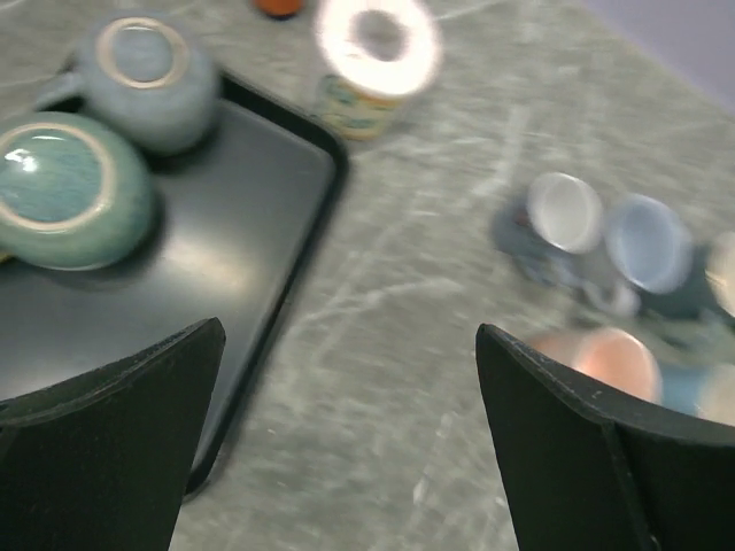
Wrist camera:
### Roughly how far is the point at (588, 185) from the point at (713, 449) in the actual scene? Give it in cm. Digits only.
53.4

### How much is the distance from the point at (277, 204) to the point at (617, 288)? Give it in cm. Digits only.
32.0

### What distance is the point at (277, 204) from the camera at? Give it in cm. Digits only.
40.8

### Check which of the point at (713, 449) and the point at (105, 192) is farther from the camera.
point at (105, 192)

